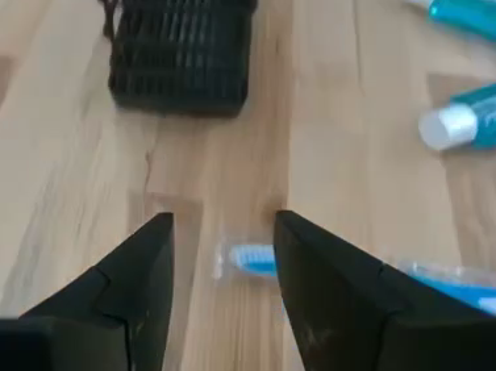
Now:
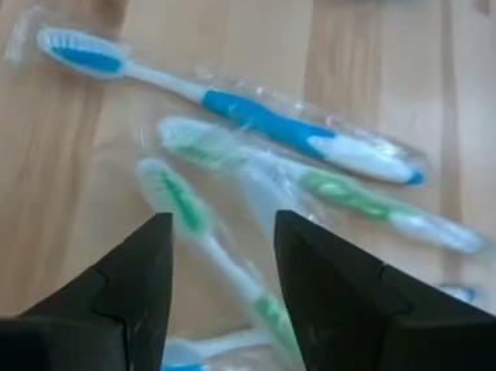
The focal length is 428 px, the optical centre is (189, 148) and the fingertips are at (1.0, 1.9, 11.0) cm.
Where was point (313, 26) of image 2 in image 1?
[451, 190]
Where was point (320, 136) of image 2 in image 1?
[490, 297]
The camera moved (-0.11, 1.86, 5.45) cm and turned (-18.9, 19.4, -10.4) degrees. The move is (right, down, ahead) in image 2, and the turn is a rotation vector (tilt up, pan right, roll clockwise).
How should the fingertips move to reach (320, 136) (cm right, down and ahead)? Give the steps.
Match in image 1: (490, 297)
Lens distortion: small, but the shift is too small to rely on once the turn is undone
Depth by eye ≈ 18.8 cm
Right of the camera = (x - centre x) × depth / focal length = (320 - 189) × 18.8 / 428 = 5.8 cm
Down from the camera = (y - centre y) × depth / focal length = (136 - 148) × 18.8 / 428 = -0.5 cm
Offset = (right, down, depth) - fingertips = (5.8, -0.5, 18.8) - (1.0, 1.9, 11.0) = (4.8, -2.4, 7.8) cm
If I closed now, would that point be between the fingertips? no
